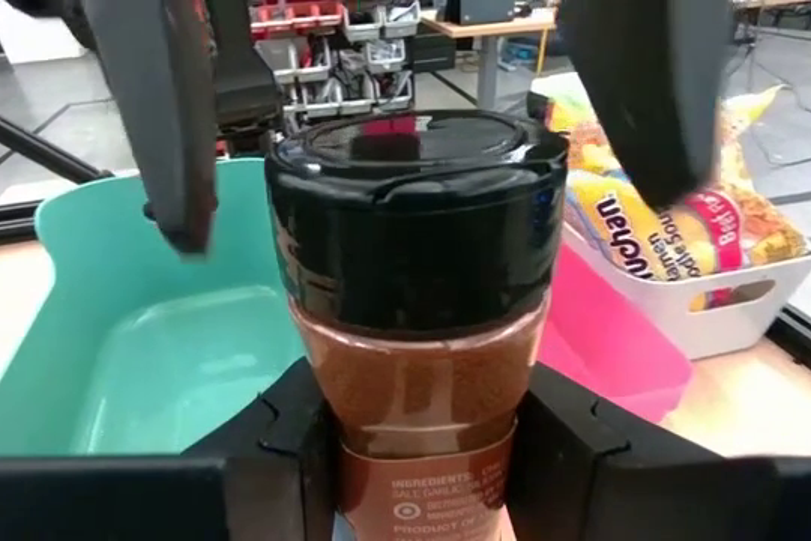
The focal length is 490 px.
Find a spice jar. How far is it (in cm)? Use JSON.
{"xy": [418, 194], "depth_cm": 5.6}
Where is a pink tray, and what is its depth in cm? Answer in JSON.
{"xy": [605, 347], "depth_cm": 30.9}
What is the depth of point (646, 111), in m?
0.077
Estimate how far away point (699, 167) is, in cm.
7.2
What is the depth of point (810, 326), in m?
0.325
